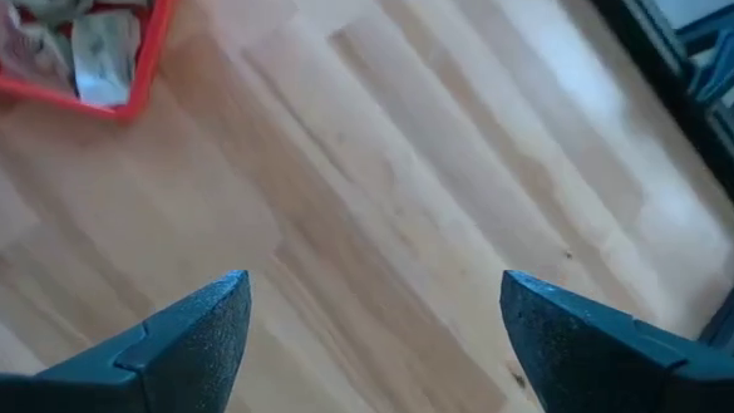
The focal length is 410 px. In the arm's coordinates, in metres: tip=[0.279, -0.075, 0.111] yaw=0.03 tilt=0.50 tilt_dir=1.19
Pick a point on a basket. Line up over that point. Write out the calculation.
Basket: at (54, 58)
Going straight down, the gripper lands at: (315, 270)
Gap right in the picture ≈ -0.129 m
Gap up in the picture ≈ 0.100 m
Picture right, in the arm's axes = (cos(yaw), sin(yaw)) = (cos(0.03), sin(0.03)) = (1.000, 0.030)
Picture up, in the arm's axes = (-sin(yaw), cos(yaw)) = (-0.030, 1.000)
Move = gap right * picture right + gap up * picture up = -0.129 * (1.000, 0.030) + 0.100 * (-0.030, 1.000) = (-0.132, 0.096) m
Goal = tip + move = (0.279, -0.075) + (-0.132, 0.096) = (0.147, 0.021) m
Length of the move = sqrt((-0.132)^2 + 0.096^2) = 0.163 m
Lined up to begin with (within 0.02 m)? 0.163 >= 0.02, so no
